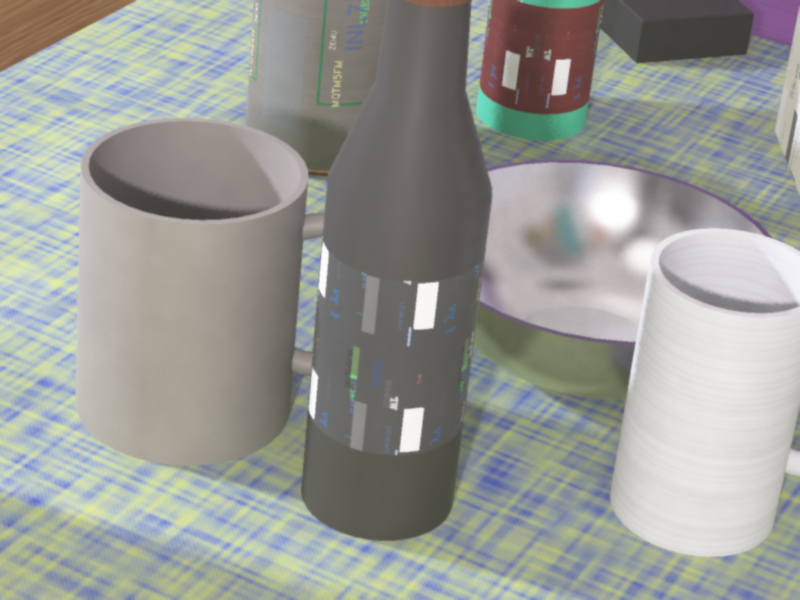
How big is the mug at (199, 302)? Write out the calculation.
Real size ≈ 13.9 cm
Opposite edges: (196, 464), (203, 119)
Size in pixels = √((203 - 196)² + (464 - 119)²) = 345 px
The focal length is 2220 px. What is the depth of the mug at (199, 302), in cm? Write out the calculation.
Depth = focal length × real size / size in pixels = 2220 × 13.9 / 345 = 89.4 cm
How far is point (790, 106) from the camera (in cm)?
115.5
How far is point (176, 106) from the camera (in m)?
1.147
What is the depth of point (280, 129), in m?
1.084
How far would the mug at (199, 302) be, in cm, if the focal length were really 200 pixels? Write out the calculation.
Depth = focal length × real size / size in pixels = 200 × 13.9 / 345 = 8.1 cm
